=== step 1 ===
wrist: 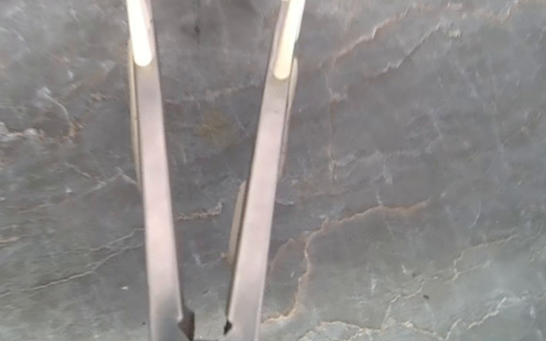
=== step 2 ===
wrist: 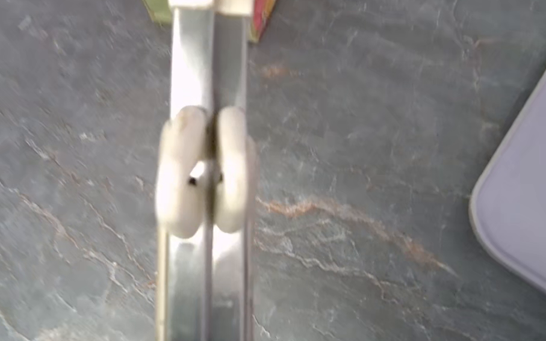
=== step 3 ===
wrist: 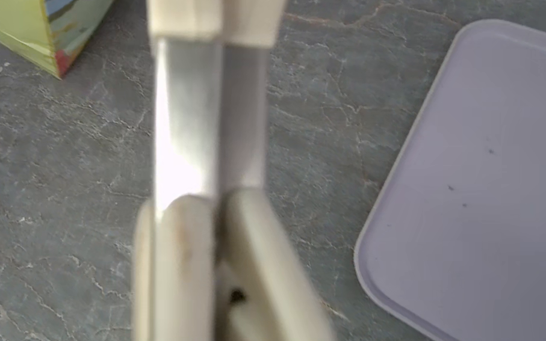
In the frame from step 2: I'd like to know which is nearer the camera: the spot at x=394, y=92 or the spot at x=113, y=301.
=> the spot at x=113, y=301
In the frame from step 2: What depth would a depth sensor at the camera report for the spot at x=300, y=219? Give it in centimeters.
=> 29.8 cm
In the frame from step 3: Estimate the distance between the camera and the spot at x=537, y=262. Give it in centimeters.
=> 33.0 cm
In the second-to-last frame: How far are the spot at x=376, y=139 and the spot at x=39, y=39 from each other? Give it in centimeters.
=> 33.6 cm
